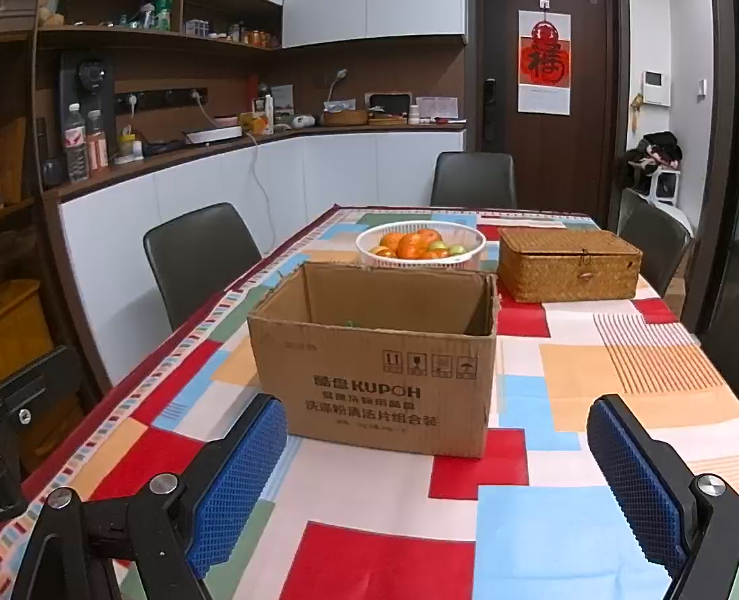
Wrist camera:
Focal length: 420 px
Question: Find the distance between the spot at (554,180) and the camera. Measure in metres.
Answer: From the viewpoint of this photo, the spot at (554,180) is 2.383 metres away.

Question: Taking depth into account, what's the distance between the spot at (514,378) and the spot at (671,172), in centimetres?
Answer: The straight-line distance between the spot at (514,378) and the spot at (671,172) is 204.0 centimetres.

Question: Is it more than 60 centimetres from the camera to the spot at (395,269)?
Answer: No

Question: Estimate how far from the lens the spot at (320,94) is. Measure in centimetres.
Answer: The spot at (320,94) appears at a camera distance of 233.6 centimetres.

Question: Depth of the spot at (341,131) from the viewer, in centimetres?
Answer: The spot at (341,131) sits 213.7 centimetres from the camera.

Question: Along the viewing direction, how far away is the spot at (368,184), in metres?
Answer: The distance from the camera to the spot at (368,184) is 2.215 metres.

